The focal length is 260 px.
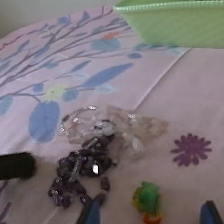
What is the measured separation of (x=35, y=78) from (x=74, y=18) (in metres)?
0.255

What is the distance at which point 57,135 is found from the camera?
216 mm

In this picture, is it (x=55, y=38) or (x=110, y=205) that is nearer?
(x=110, y=205)

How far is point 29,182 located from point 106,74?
0.136 m

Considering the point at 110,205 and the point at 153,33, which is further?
the point at 153,33

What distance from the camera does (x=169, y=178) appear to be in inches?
5.61

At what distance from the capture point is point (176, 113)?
0.603 ft

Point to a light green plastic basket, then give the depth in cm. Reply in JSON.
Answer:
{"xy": [200, 24], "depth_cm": 22.8}

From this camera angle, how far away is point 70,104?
0.247 m

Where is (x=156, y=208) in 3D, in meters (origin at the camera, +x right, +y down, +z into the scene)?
(0.022, 0.049, 0.126)

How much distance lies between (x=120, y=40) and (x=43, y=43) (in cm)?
19.4

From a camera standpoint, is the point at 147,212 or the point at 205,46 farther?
the point at 205,46

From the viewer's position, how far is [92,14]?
0.502 m

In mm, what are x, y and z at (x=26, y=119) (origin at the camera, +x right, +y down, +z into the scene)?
(-89, 6, 260)

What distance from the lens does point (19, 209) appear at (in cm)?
16.7

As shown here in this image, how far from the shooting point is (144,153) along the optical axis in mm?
164

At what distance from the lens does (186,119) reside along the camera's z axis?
0.175 meters

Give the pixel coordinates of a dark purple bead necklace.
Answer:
(81, 172)

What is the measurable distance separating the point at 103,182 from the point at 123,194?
0.016 meters
